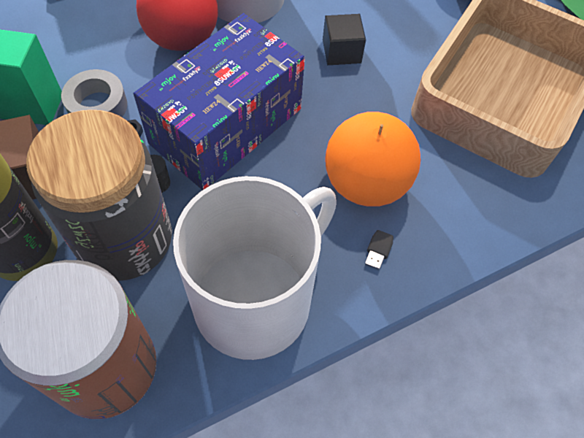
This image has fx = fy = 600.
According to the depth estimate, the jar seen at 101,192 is 36.5 centimeters from the camera.
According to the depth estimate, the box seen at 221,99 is 46.8 centimeters from the camera.
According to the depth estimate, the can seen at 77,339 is 33.3 centimeters from the camera.
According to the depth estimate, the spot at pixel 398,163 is 45.4 centimeters from the camera.
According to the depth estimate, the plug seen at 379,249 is 48.0 centimeters from the camera.
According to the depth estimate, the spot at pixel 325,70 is 57.7 centimeters from the camera.
